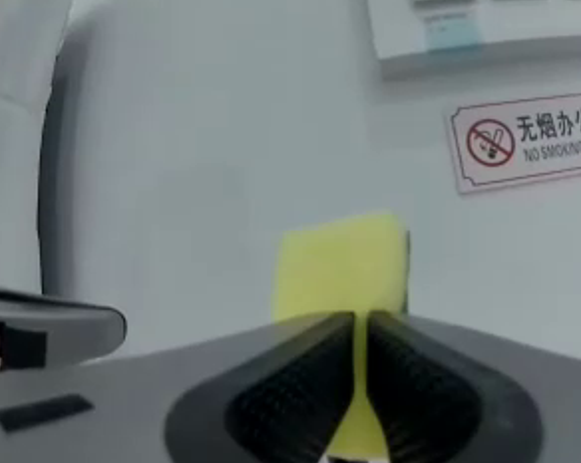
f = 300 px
Going by depth from the camera, is the surface at (418, 44) the nearer one relative to the surface at (233, 247)? Yes or no?
Answer:
Yes
Which is at a greater distance from the camera, the surface at (160, 72) or the surface at (566, 150)?
Answer:
The surface at (160, 72)
distance from camera to the surface at (251, 16)?
Answer:
Approximately 41.7 cm
What's the z-distance of the surface at (436, 24) from the camera?
Answer:
Approximately 28.5 cm
